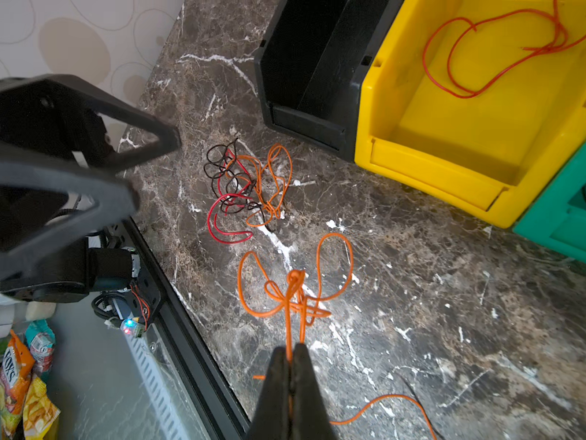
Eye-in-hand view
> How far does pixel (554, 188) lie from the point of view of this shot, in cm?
Roughly 13 cm
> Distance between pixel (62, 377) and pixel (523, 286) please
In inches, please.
Roughly 30 in
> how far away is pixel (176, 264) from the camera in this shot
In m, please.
Roughly 0.37 m
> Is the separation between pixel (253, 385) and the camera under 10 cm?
No
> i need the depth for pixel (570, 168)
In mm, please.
Roughly 125 mm
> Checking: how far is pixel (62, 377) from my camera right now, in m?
Roughly 0.49 m
